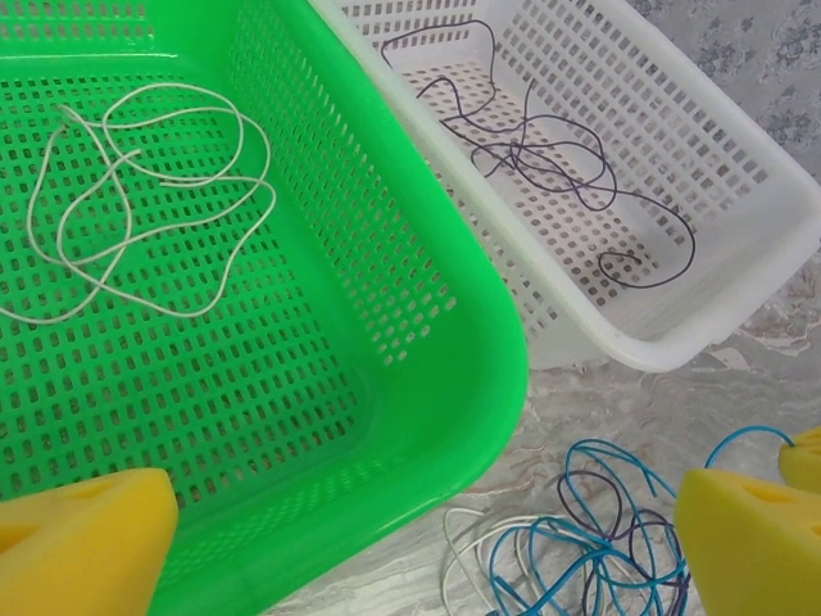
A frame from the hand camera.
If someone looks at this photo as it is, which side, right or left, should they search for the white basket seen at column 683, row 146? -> right
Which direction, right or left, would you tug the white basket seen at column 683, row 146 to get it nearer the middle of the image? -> left
